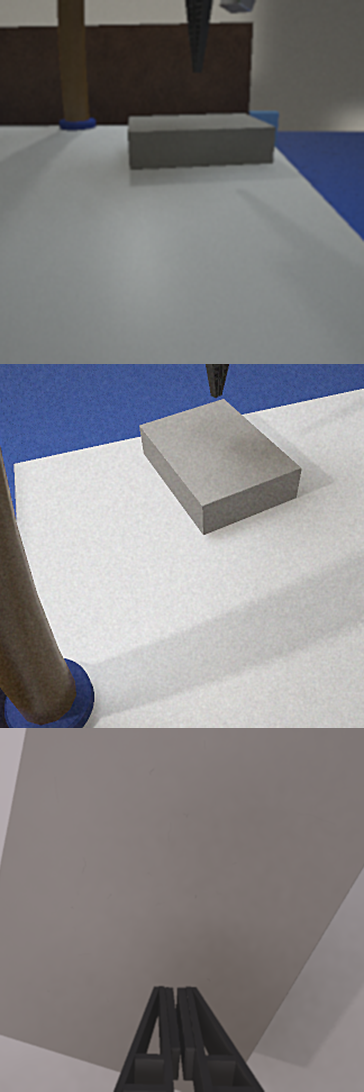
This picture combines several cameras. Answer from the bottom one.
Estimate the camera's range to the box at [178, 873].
17.9 cm
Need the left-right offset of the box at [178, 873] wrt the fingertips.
right: 0.7 cm
